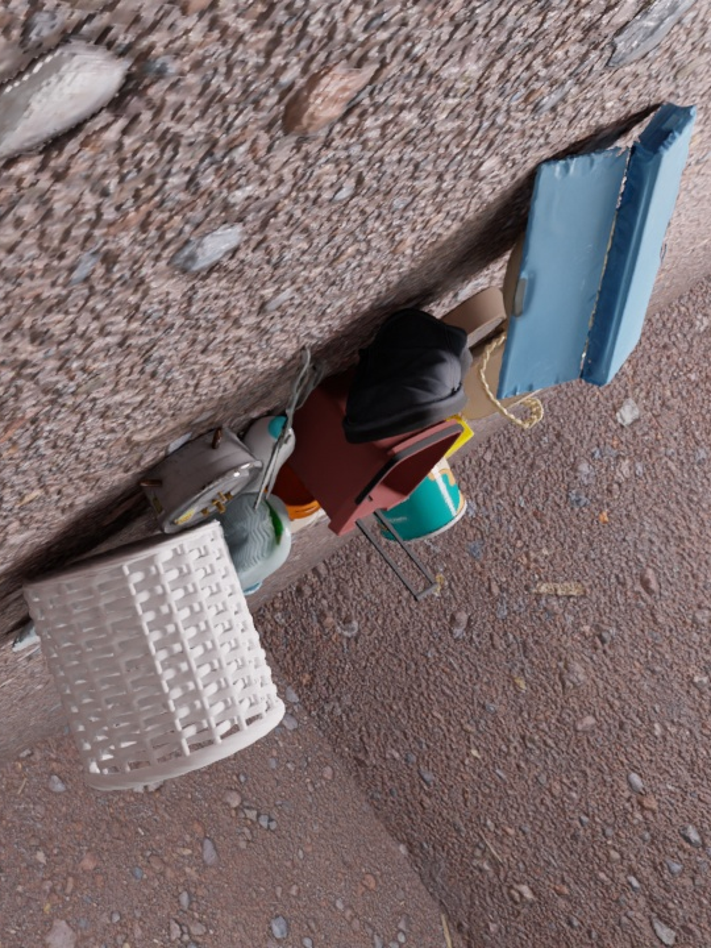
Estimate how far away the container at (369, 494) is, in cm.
114.6
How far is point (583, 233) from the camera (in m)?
0.956
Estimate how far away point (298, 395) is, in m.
0.996
